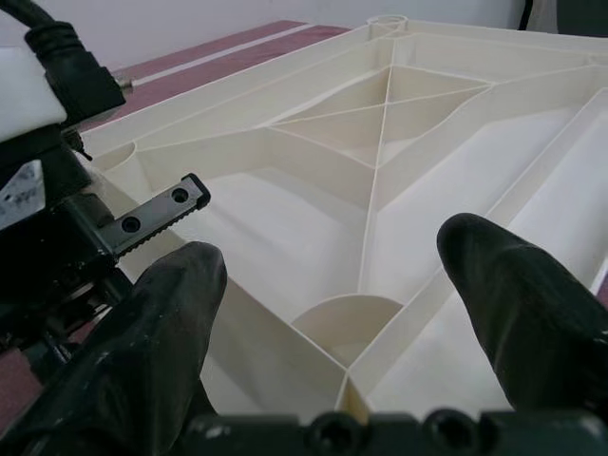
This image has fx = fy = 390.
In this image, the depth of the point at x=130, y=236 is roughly 115 millimeters.
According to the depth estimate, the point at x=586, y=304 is 62 millimeters from the camera.
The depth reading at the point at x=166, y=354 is 65 millimeters.
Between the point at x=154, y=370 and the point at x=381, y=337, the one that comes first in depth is the point at x=154, y=370.
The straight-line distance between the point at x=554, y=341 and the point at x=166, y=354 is 63 millimeters.
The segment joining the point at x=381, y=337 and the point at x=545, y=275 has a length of 59 millimeters.
